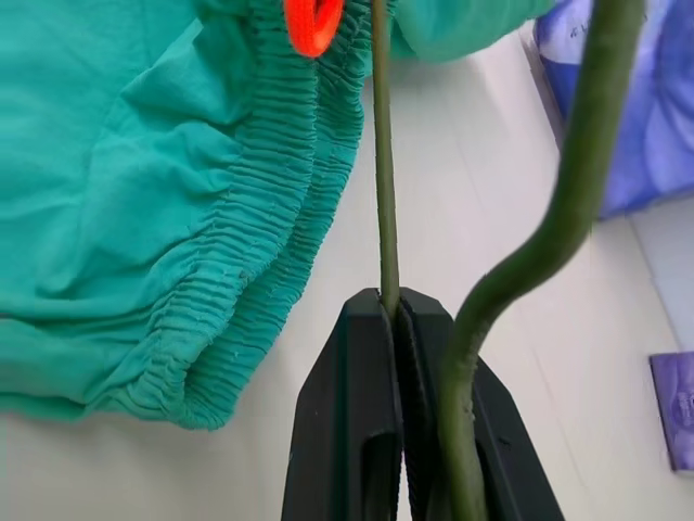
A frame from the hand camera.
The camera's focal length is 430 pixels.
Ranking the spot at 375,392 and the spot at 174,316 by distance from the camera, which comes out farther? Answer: The spot at 174,316
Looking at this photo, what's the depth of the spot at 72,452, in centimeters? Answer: About 10.9 cm
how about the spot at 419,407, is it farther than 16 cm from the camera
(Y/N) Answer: N
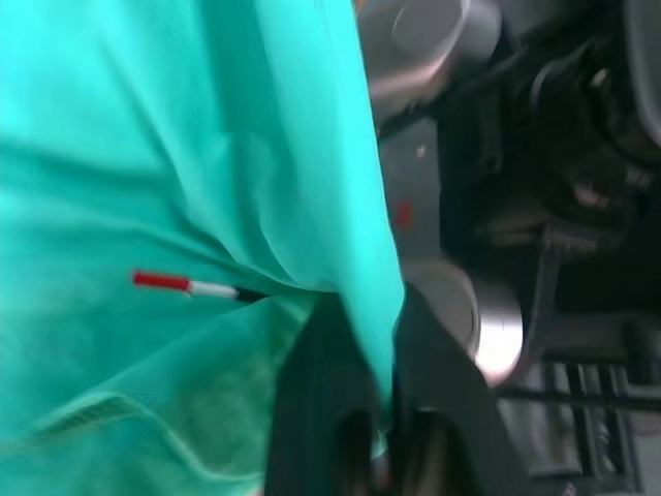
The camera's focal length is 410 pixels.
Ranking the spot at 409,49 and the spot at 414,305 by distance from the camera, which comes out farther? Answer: The spot at 409,49
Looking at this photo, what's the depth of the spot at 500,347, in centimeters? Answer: About 27.0 cm
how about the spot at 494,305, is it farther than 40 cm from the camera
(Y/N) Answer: N
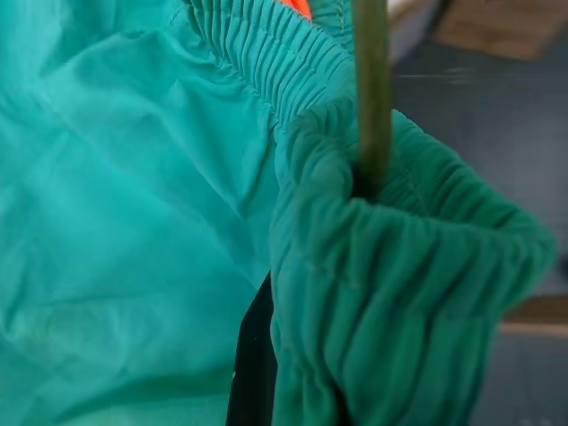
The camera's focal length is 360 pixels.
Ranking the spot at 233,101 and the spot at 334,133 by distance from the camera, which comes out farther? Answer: The spot at 233,101
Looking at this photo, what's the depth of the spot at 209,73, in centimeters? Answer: About 11.6 cm
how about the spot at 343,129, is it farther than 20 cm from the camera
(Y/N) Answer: N
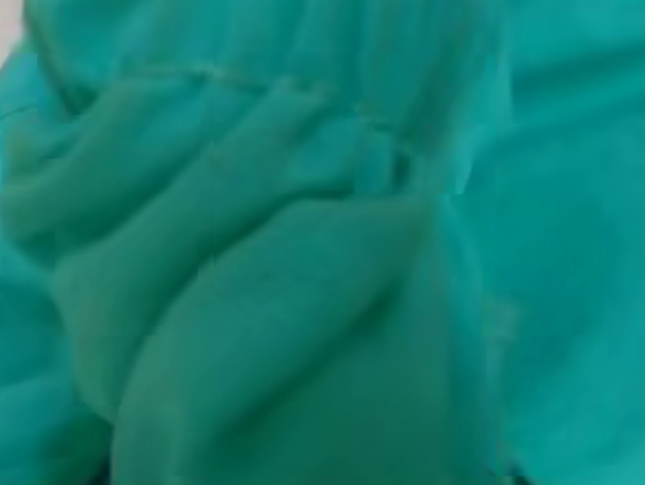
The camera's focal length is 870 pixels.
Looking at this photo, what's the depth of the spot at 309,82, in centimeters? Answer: About 7.6 cm
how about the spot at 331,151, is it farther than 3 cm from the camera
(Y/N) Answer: Y
